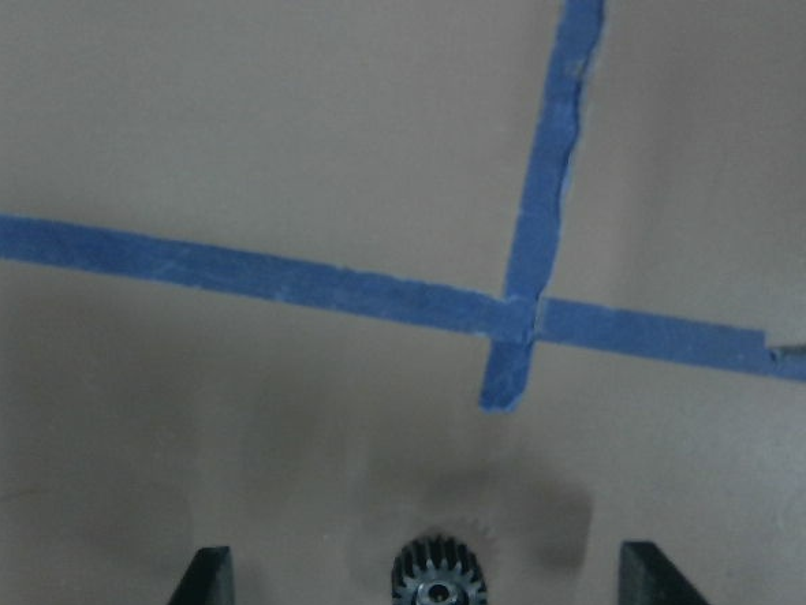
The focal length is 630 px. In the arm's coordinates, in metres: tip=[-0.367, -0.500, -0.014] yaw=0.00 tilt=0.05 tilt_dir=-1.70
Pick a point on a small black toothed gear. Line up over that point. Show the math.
Small black toothed gear: pixel (440, 587)
Going straight down, the gripper lands at: (421, 557)
Error right in the picture ≈ 0.003 m
Error up in the picture ≈ 0.000 m
Picture right, in the arm's axes = (cos(yaw), sin(yaw)) = (cos(0.00), sin(0.00)) = (1.000, 0.000)
Picture up, in the arm's axes = (-sin(yaw), cos(yaw)) = (0.000, 1.000)
Move = error right × picture right + error up × picture up = 0.003 × (1.000, 0.000) + 0.000 × (0.000, 1.000) = (0.003, 0.000) m
New position = tip + move = (-0.367, -0.500) + (0.003, 0.000) = (-0.364, -0.500) m
Length of the move = √(0.003² + 0.000²) = 0.003 m
Lined up to begin with (within 0.02 m)? 0.003 < 0.02, so yes
